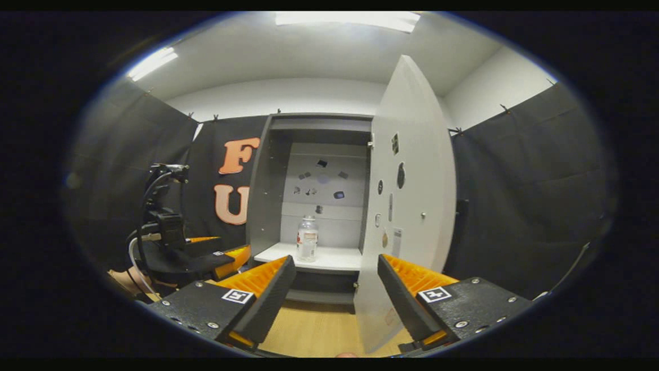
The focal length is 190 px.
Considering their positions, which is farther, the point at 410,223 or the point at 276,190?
the point at 276,190

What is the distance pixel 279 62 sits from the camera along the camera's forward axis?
5.161ft

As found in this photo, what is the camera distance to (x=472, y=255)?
0.763m

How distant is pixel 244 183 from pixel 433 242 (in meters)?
1.111

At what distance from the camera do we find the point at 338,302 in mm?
559

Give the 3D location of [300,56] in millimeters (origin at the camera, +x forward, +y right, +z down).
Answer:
(1502, -329, -1626)

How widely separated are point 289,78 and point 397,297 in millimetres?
2470

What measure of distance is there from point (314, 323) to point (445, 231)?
2.322 feet

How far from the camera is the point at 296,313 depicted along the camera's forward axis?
0.579 meters

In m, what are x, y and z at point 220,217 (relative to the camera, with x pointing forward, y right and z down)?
(1.021, -0.720, 0.232)

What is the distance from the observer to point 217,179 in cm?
106.5

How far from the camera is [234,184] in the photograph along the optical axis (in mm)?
1054

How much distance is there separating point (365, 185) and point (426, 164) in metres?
0.692

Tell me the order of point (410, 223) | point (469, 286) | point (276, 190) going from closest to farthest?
1. point (469, 286)
2. point (410, 223)
3. point (276, 190)

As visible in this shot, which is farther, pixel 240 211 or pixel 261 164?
pixel 240 211

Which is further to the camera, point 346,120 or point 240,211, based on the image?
point 240,211

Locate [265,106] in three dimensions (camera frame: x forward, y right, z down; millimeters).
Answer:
(1763, -717, -1001)

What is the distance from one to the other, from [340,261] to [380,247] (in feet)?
1.118

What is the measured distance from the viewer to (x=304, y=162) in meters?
0.927

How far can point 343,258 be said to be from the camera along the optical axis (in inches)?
26.20

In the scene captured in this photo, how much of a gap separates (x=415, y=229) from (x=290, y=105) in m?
1.986

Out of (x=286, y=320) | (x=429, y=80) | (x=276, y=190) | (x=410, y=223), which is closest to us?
(x=410, y=223)

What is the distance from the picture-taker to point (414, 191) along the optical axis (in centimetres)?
21.6
